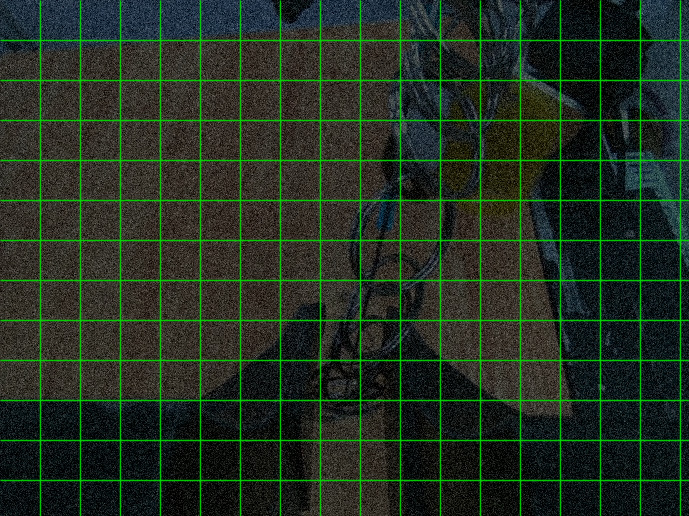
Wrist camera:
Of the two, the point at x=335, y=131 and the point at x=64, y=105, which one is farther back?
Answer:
The point at x=64, y=105
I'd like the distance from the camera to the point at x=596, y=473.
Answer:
30 mm
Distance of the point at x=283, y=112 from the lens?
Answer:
561 mm
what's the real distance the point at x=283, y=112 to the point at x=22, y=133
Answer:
340 mm
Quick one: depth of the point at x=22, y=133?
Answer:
599 mm
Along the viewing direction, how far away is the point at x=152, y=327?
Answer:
430 mm
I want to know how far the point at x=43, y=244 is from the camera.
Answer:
498 mm
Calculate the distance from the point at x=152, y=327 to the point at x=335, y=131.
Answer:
286 mm
